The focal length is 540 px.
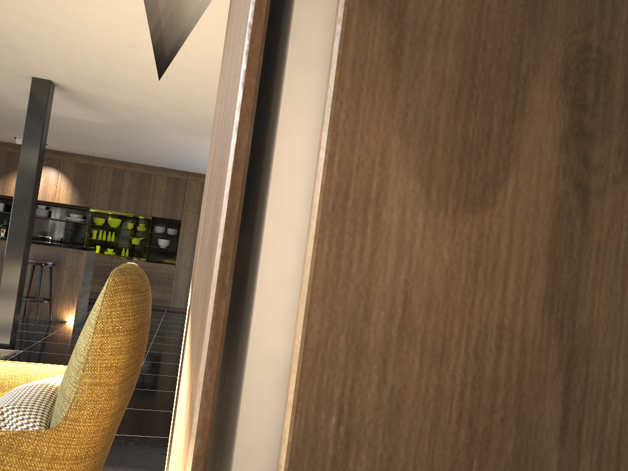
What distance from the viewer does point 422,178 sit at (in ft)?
1.31

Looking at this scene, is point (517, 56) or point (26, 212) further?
point (26, 212)

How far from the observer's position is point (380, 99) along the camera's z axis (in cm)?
39

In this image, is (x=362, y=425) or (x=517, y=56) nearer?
(x=362, y=425)

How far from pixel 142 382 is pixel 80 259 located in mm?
3392

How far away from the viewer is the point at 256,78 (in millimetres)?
388

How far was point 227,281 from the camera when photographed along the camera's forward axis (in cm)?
38

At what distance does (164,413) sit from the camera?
3.86m

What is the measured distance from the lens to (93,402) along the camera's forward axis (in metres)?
1.40

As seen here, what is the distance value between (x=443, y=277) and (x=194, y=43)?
406cm

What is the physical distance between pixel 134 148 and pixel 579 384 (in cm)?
901

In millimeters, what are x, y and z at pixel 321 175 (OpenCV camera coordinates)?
(5, -48, 383)

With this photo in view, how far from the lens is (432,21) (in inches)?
15.9

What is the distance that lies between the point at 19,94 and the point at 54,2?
3038 millimetres

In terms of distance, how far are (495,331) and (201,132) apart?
6928 mm

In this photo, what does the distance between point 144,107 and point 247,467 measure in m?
6.20

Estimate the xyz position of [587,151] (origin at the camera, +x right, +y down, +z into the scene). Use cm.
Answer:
(22, -7, 43)

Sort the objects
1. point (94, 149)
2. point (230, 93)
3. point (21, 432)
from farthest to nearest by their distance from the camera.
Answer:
point (94, 149) > point (21, 432) > point (230, 93)

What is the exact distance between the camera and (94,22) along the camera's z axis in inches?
153

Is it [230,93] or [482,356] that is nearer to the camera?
[482,356]

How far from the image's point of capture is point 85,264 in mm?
7291

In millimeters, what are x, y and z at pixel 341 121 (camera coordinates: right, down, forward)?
(19, -86, 387)

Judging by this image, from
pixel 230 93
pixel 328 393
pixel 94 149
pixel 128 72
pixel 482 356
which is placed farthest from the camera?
pixel 94 149
